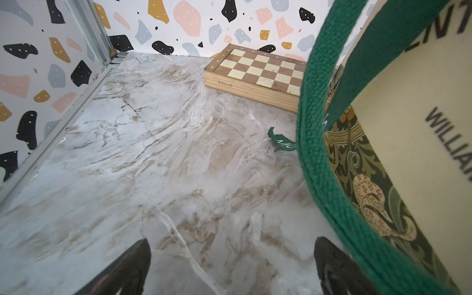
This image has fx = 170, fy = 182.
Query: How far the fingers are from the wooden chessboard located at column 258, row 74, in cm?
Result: 26.1 cm
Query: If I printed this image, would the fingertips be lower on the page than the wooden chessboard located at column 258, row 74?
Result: yes
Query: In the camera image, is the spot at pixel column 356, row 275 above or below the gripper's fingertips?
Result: below
